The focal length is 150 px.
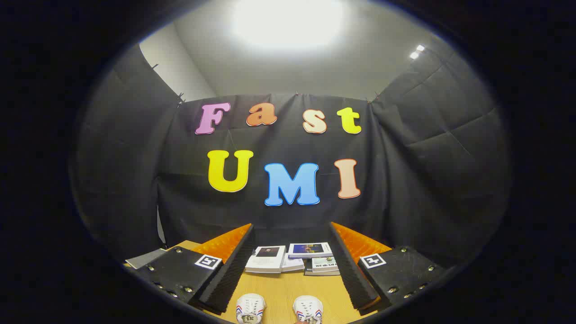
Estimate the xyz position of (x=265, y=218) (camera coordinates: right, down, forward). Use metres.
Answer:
(-0.170, 0.375, 0.902)

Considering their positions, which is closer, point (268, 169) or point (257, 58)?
point (268, 169)

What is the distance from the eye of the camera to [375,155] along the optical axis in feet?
3.206

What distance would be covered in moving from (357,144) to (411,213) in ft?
2.276

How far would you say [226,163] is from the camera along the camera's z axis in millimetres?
972

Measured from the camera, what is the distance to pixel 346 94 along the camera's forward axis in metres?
2.529

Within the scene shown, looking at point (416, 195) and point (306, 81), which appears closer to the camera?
point (416, 195)

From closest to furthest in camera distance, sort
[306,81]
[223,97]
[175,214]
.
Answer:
[175,214]
[223,97]
[306,81]

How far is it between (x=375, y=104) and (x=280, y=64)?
77.37 inches

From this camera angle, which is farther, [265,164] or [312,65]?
[312,65]

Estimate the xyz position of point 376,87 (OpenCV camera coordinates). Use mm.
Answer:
(1712, -1865, 2175)

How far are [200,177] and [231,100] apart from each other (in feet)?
2.657

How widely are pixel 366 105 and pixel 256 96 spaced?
39.26 inches

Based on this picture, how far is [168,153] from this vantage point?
0.923m

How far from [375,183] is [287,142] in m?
0.706

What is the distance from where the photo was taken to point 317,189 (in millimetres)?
955

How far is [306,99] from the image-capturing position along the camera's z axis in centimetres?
115.5

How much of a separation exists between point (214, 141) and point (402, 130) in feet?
4.512

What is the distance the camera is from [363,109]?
1.117m

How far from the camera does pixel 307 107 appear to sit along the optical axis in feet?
3.688

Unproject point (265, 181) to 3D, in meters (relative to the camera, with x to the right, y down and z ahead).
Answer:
(-0.172, 0.101, 0.963)

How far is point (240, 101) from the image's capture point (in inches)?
44.17

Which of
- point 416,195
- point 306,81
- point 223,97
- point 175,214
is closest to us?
point 416,195
